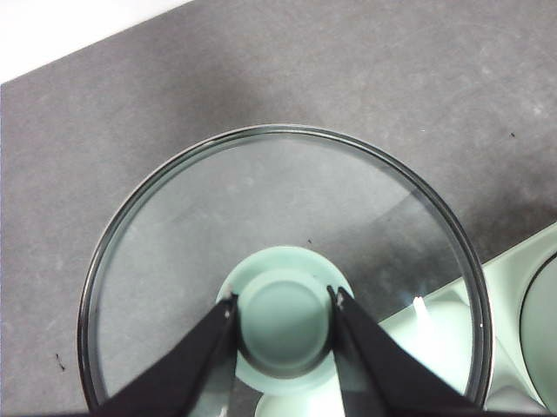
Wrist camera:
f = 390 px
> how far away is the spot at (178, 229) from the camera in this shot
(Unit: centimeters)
Around 36.4 cm
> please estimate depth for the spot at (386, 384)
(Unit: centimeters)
Around 7.4 cm
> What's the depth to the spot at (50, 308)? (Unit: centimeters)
Around 34.2 cm
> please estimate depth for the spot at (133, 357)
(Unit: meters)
Around 0.332 m
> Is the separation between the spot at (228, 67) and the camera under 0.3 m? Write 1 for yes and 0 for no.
0
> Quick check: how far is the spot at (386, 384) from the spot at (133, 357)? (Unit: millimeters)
Around 310 mm
